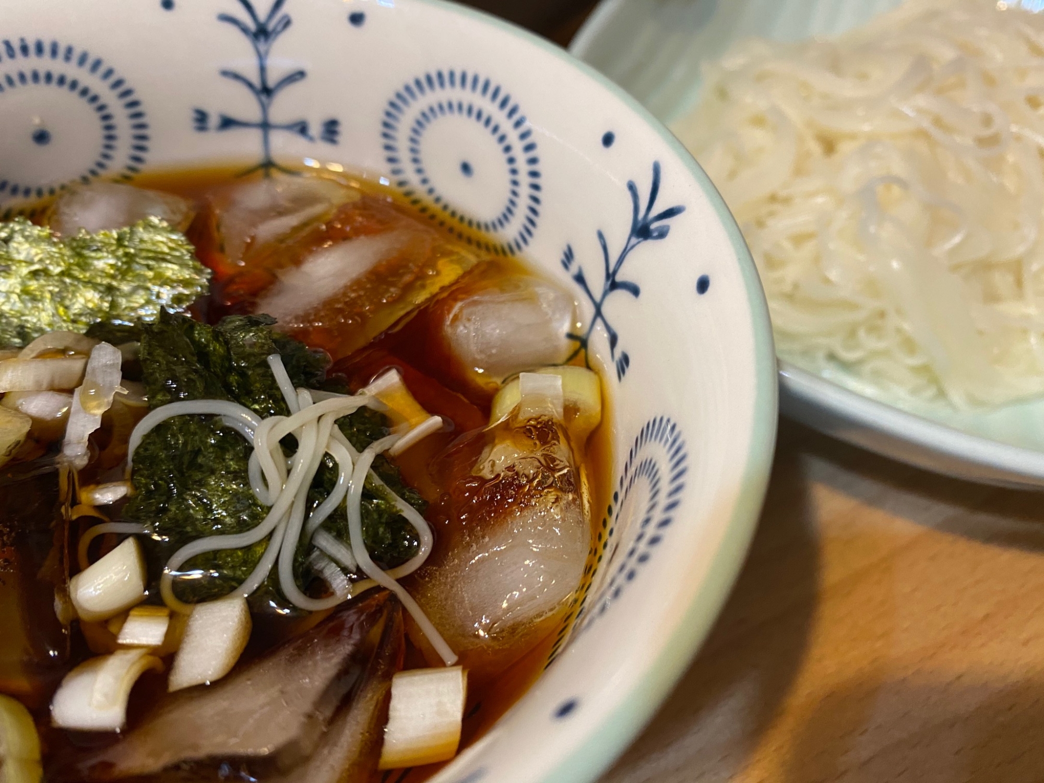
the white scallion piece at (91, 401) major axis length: 1.5 centimetres
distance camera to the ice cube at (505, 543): 11.7 centimetres
